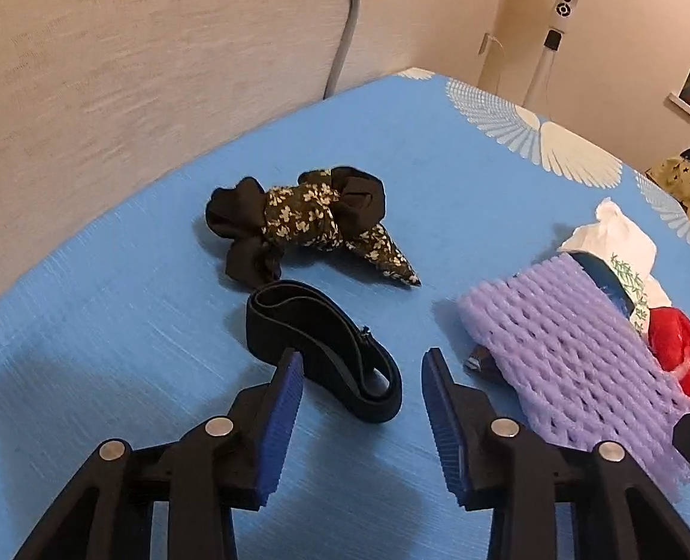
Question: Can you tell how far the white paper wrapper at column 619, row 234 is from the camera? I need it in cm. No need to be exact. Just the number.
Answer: 21

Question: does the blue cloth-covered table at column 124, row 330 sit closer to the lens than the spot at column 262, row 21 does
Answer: yes

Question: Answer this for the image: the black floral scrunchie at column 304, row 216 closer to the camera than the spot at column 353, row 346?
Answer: no

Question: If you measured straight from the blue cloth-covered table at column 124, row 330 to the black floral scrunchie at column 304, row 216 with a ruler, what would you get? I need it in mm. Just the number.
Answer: 93

